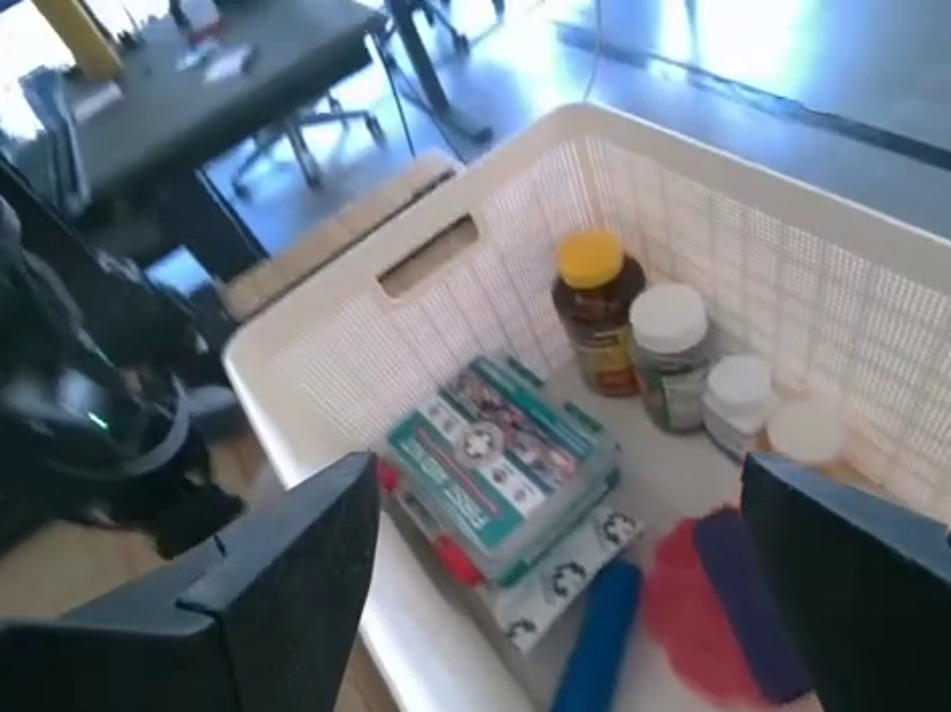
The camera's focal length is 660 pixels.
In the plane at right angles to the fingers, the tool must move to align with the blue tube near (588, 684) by 0.04 meters right and 0.26 meters down.
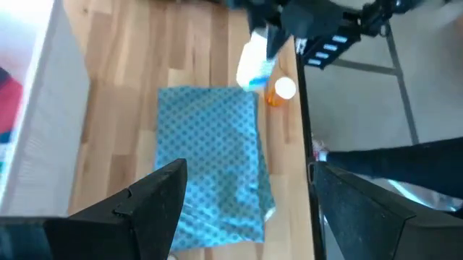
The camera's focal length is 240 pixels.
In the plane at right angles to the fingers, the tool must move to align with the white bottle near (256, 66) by 0.03 meters right and 0.03 meters up.
